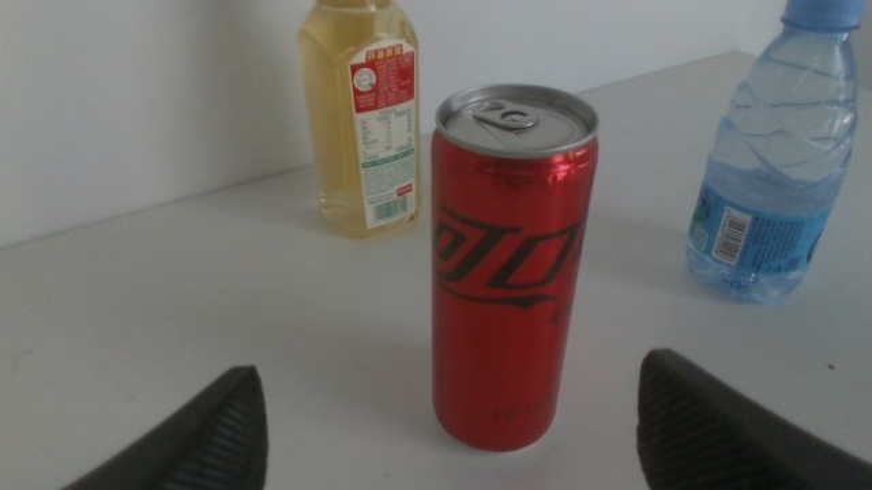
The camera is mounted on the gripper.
Need to align with the red can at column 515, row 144: what's my horizontal and vertical correction?
A) right: 2.0cm; up: 3.0cm
B) right: 2.0cm; down: 3.0cm
-> A
Side of the bottle at column 356, row 36 with respect to the end effector: left or right?
A) right
B) left
-> B
wrist view, how much up or down to line the jaws with the bottle at column 356, row 36?
A) down: 5.2cm
B) up: 5.2cm
-> B
What advance is still needed to bring the fingertips level with the red can?
A) 37.2cm
B) 17.8cm
C) 8.5cm
D) 77.8cm
-> C
Along the approach direction, how far is the bottle at column 356, row 36 past the fingertips?
A) 25.1cm
B) 97.7cm
C) 192.6cm
D) 49.5cm
-> A
